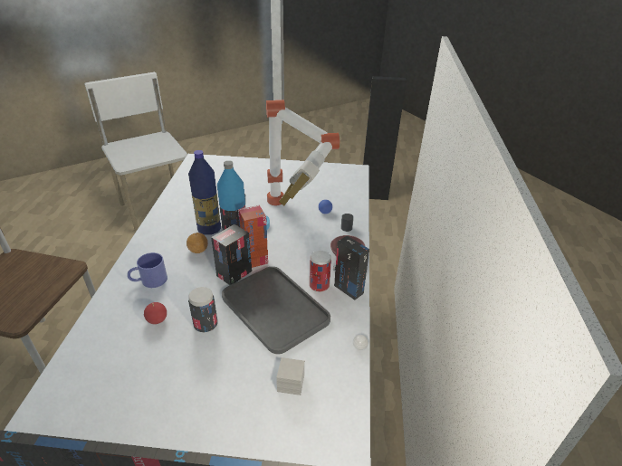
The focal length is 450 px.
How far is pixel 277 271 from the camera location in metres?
1.500

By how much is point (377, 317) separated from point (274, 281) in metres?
1.076

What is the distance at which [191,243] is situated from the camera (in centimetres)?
153.4

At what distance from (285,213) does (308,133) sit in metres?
0.398

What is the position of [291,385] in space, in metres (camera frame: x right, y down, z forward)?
(-0.049, 0.378, 1.116)

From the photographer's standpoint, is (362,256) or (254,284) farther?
(254,284)

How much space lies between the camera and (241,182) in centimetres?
149.3

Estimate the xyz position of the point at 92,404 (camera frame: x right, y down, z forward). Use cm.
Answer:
(-53.8, 42.2, 110.2)

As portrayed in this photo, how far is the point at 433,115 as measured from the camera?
71.51 inches

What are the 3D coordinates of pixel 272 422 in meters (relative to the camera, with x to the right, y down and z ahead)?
(-0.093, 0.454, 1.076)

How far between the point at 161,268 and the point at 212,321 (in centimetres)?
27.4

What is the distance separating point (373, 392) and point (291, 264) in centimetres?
85.2

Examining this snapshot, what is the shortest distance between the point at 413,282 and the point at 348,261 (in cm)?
69.2

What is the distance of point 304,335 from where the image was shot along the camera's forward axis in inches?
50.12

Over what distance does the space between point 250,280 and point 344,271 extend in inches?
12.26

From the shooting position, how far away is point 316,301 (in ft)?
4.527

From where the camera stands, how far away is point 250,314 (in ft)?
4.427

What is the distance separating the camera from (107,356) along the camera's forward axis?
3.990 feet

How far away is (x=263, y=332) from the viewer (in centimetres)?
129.4
